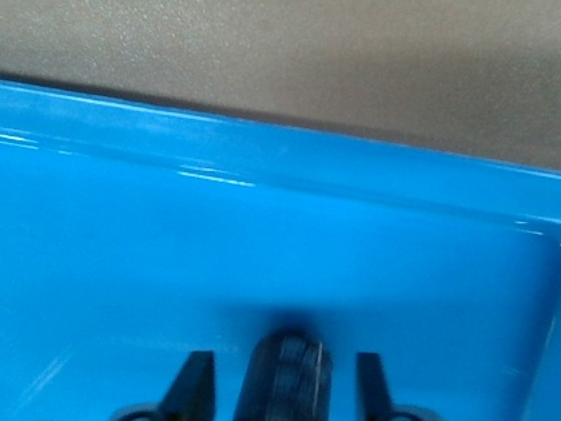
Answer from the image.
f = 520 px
**Question:** How far are the pincers' tips from the capacitor located at x=281, y=416? Measure in mm.
**Answer:** 17 mm

